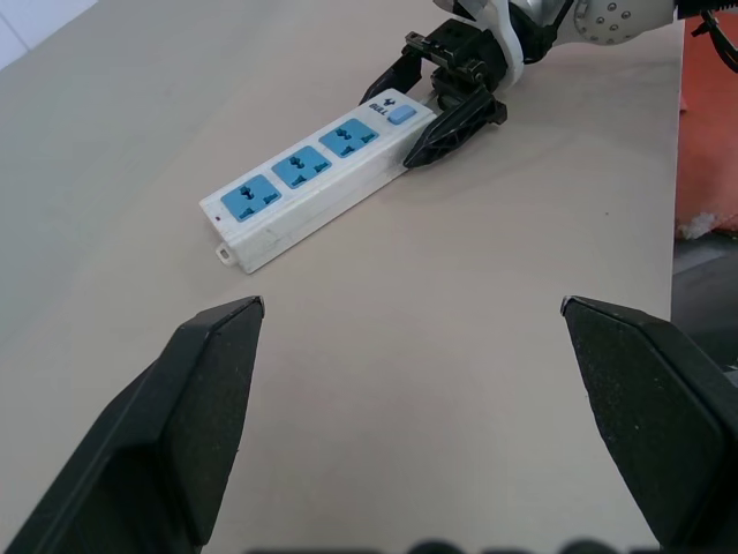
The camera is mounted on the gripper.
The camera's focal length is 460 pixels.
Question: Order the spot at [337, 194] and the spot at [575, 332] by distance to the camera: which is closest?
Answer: spot at [575, 332]

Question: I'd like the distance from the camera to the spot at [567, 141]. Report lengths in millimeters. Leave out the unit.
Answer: 329

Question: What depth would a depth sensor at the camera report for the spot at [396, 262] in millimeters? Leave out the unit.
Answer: 292

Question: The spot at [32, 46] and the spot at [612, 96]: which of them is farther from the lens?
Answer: spot at [32, 46]

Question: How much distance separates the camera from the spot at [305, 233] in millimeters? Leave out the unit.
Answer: 317

